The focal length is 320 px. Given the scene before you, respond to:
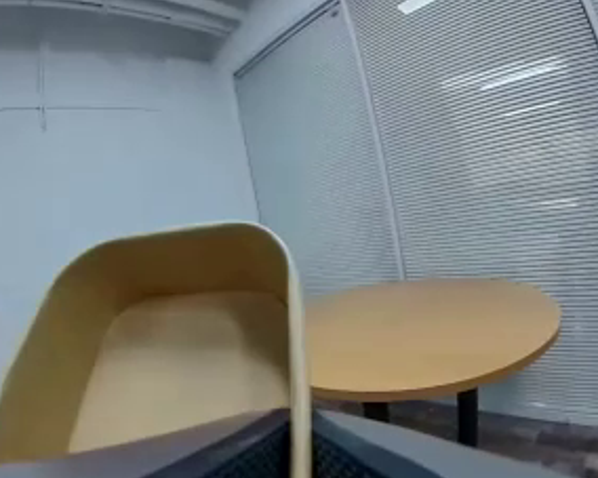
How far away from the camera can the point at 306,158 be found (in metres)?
2.029

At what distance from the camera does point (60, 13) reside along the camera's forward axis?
1793mm

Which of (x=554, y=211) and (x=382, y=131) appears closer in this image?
(x=554, y=211)

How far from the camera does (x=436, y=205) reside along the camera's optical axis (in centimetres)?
147.1

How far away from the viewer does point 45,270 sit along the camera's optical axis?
1603mm

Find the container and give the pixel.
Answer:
(158, 356)

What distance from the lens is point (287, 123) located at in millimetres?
2104

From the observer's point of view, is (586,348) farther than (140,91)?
No

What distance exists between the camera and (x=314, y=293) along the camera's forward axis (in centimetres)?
216.4

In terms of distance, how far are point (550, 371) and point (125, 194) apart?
8.556 ft

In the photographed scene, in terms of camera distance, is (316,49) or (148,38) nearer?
(316,49)

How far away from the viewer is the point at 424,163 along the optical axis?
4.866 feet

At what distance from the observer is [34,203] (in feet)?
5.299

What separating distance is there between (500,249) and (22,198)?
2.592m

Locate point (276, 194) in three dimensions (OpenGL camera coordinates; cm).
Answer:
(-16.0, 32.0, -228.4)

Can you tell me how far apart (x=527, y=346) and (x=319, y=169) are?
1.592 metres

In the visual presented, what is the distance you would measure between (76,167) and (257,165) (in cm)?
126.0

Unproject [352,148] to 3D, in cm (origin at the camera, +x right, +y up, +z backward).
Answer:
(30.2, 51.6, -176.2)
